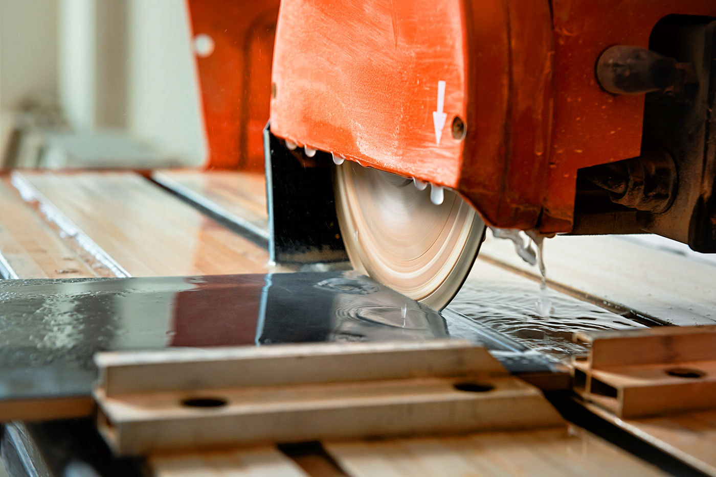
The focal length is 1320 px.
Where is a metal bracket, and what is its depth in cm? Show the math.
Pixel: (309, 393)
Endpoints: (98, 400), (538, 389)
Size in pixels = sqrt((538 - 98)**2 + (400 - 389)**2) = 440 px
Real size ~ 40.0 cm
Distance = focal length * real size / size in pixels = 1320 * 40.0 / 440 = 120.0 cm
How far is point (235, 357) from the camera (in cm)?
120.2
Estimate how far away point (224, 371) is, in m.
1.20
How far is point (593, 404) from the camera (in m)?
1.27
